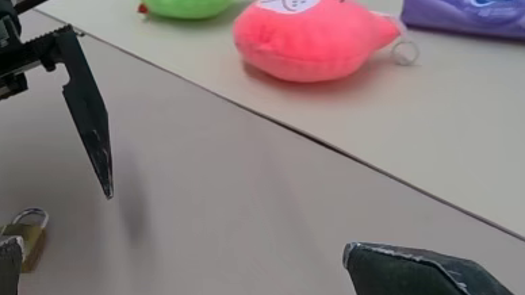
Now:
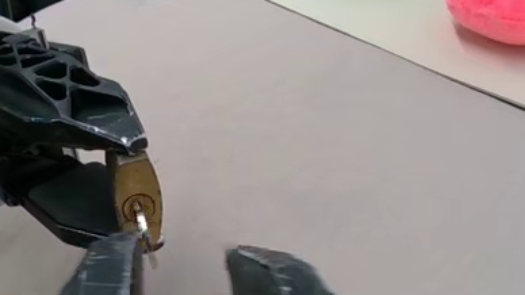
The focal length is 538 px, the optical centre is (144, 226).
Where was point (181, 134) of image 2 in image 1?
out of view
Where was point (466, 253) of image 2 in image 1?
[253, 251]
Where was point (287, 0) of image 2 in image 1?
[99, 32]
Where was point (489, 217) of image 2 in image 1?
[271, 220]
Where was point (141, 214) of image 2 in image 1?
moved
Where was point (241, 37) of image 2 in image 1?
hidden
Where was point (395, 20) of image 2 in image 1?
[194, 56]
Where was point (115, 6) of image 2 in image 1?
out of view
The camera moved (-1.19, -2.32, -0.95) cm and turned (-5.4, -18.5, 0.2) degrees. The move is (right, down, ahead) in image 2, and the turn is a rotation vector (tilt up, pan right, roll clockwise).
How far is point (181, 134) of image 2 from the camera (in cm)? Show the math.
In image 1: out of view, so can't triangulate
Depth by eye ≈ 36.5 cm
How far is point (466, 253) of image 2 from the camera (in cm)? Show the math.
In image 1: (253, 251)
Lens distortion: small
Corrected for the turn = (253, 251) rotated by (5.4, 18.5, -0.2) degrees = (454, 199)
Shift in y = 199 - 253 = -54 px
Pixels from centre = 199 - 226 = -27 px
Depth = (focal length * move down - pixels from centre * move ahead) / shift = (538 * (-2.32) - (-27) * (-0.95)) / (-54) = (-1248.16 - 25.65) / (-54) = -1273.81 / (-54) = 23.6 cm
